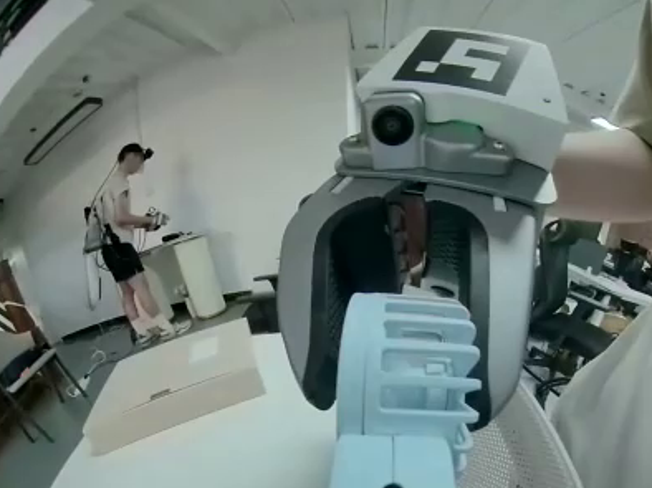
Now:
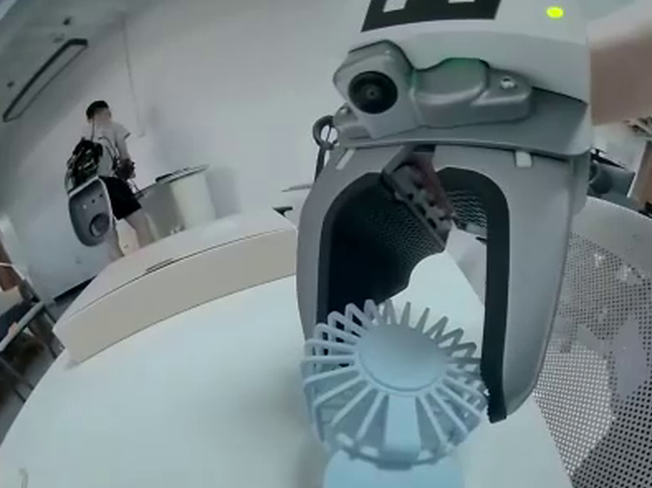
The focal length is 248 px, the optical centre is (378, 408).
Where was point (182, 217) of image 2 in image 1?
[186, 279]
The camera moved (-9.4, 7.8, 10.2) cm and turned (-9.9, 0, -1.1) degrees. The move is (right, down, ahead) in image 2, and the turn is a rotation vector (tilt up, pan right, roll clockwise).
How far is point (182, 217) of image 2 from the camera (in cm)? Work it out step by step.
In image 1: (186, 279)
Lens distortion: too large to triangulate
Estimated depth ~ 136.4 cm
